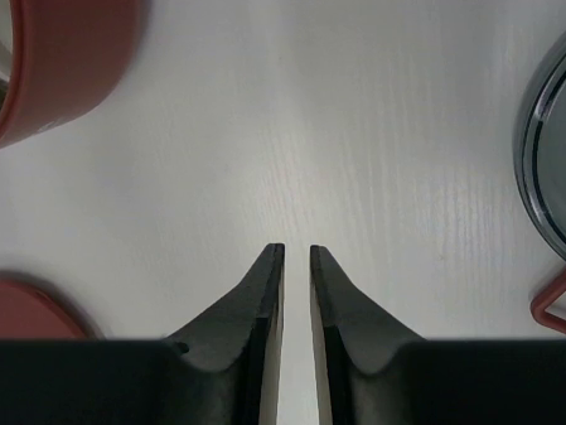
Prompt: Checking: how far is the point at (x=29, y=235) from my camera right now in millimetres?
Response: 345

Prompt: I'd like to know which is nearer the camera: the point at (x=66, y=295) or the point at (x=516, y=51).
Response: point at (x=516, y=51)

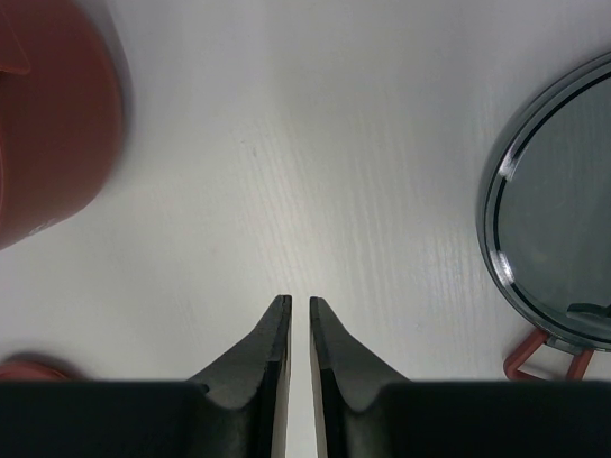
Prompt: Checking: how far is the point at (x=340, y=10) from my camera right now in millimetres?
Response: 204

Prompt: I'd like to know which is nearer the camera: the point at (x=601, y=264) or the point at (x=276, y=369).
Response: point at (x=276, y=369)

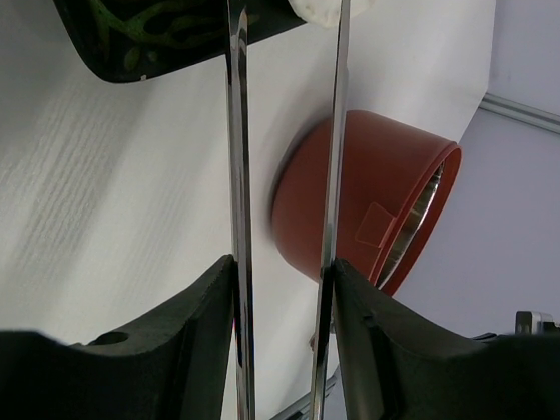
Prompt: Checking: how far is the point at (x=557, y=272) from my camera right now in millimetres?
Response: 761

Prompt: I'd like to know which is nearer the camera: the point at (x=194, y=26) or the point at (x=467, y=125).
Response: point at (x=194, y=26)

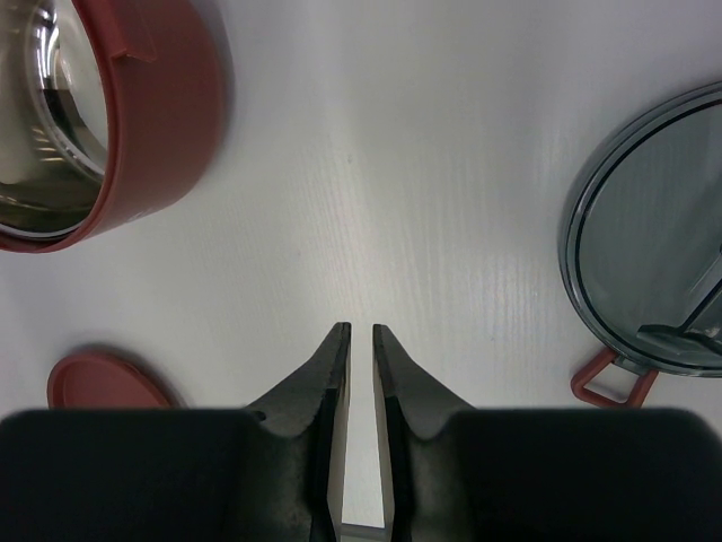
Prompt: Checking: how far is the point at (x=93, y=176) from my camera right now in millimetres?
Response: 282

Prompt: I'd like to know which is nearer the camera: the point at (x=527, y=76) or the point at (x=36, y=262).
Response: point at (x=527, y=76)

